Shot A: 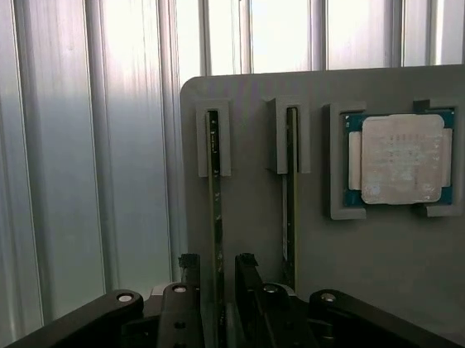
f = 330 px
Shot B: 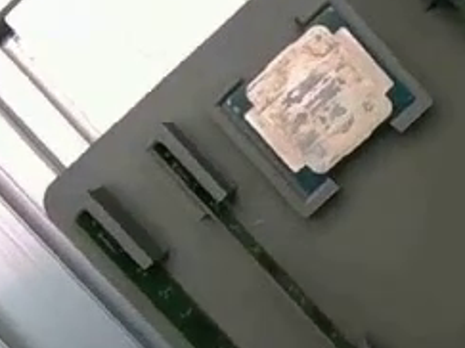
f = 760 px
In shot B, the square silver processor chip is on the right.
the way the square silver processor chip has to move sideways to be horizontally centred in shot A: left.
